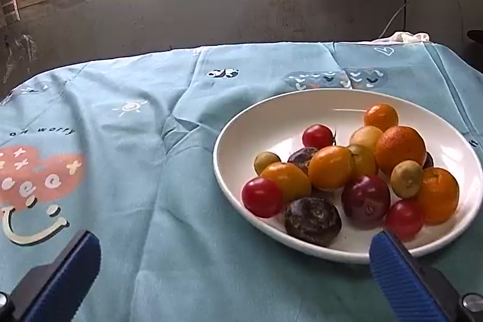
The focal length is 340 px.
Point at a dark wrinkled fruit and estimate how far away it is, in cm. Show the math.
Location: (313, 222)
Opposite edges: (285, 209), (341, 228)
Size in the image = sqrt((341 - 285)^2 + (228 - 209)^2) = 59 px
True size ≈ 4.3 cm
Distance from the camera = focal length * true size / size in the image = 340 * 4.3 / 59 = 24.8 cm
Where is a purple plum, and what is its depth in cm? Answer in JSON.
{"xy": [366, 201], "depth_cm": 23.2}
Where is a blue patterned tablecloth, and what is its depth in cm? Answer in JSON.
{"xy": [152, 172], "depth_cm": 32.7}
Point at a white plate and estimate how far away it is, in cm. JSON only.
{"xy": [343, 104], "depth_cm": 38.8}
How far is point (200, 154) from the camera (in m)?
0.34
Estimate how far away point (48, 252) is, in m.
0.24
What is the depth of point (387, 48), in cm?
60.5
